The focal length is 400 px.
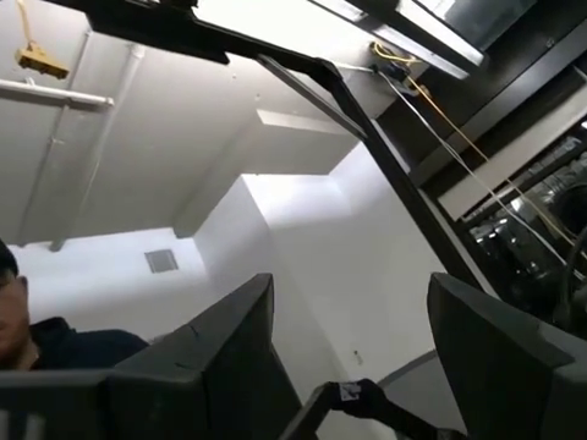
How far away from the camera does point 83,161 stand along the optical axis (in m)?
2.714

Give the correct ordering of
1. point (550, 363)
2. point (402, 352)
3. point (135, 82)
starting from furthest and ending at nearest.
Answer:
point (402, 352), point (135, 82), point (550, 363)

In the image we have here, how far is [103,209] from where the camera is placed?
3.265 meters

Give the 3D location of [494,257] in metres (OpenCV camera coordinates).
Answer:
(1.779, 0.330, 3.404)

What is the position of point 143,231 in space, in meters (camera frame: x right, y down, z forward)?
(-1.406, 0.110, 3.847)

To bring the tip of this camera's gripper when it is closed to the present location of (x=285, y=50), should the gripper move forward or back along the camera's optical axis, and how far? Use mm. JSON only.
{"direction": "forward", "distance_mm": 763}

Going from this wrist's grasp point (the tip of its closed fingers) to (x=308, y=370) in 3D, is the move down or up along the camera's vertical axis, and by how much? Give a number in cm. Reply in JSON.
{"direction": "down", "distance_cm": 122.3}

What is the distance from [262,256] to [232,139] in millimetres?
1030

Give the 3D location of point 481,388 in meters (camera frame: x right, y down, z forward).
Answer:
(0.038, 0.034, 0.077)

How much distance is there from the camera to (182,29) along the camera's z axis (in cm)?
68.5

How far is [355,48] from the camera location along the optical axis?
2860 mm

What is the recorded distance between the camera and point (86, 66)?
7.007 feet

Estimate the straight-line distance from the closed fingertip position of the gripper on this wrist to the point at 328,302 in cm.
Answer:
334.1

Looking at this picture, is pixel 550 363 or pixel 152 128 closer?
pixel 550 363

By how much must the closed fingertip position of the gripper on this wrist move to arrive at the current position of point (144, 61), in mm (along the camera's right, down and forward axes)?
(-848, -908, 2175)

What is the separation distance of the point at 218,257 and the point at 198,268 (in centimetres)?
22.9

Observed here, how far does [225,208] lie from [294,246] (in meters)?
0.788

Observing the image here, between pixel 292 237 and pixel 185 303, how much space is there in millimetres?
1137

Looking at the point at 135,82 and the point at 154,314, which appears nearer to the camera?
the point at 135,82

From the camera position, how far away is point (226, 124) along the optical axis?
309.1 cm

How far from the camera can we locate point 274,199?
369.2cm

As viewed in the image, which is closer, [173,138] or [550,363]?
[550,363]

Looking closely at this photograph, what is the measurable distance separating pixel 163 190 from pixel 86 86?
4.267 feet

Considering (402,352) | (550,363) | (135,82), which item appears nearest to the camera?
(550,363)

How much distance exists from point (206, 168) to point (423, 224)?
2.842 m

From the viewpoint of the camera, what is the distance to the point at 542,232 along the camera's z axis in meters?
3.238

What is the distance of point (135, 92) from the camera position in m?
2.436
